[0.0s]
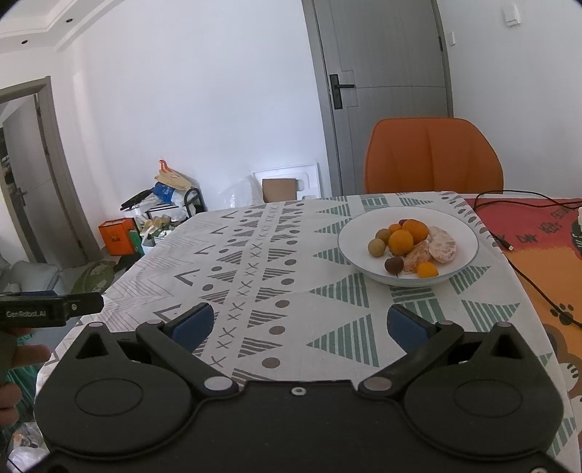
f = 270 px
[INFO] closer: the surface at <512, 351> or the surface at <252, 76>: The surface at <512, 351>.
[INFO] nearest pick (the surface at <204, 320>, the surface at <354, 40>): The surface at <204, 320>.
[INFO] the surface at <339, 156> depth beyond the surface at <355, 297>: 141.5 centimeters.
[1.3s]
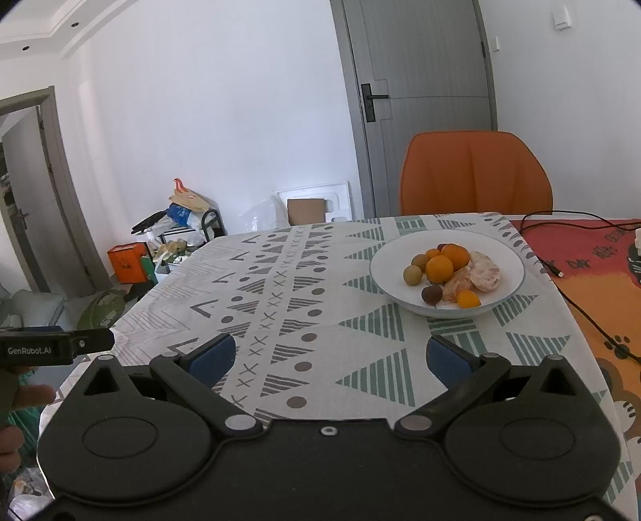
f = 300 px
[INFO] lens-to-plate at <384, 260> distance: 41.8 centimeters.
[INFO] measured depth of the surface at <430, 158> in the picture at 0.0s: 79.8 centimeters.
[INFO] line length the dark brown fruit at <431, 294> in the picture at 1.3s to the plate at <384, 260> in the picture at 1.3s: 9.4 centimeters.
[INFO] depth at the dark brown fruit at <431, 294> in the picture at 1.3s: 34.7 centimeters.
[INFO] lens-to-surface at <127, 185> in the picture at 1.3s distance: 202.5 centimeters.
